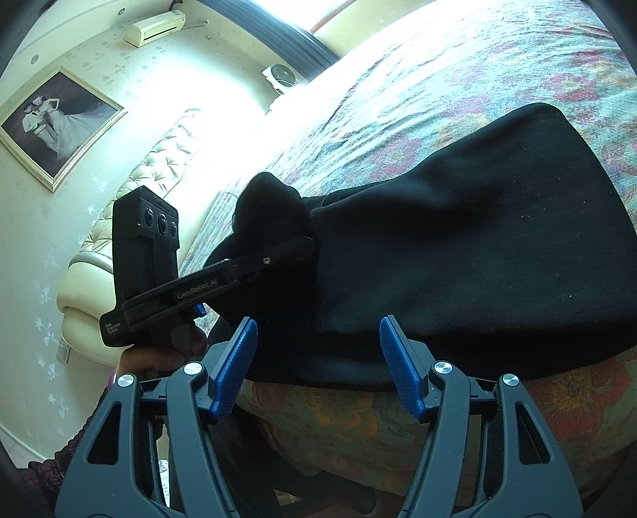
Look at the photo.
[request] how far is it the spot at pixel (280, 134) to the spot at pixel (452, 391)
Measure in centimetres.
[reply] roughly 105.5cm
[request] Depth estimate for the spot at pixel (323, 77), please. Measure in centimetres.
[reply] roughly 108.1cm
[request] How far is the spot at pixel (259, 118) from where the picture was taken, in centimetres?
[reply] roughly 169.6cm
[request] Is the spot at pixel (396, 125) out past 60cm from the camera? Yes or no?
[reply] no
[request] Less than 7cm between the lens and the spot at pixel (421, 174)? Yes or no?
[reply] no
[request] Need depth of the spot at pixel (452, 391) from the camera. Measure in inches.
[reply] roughly 2.4in
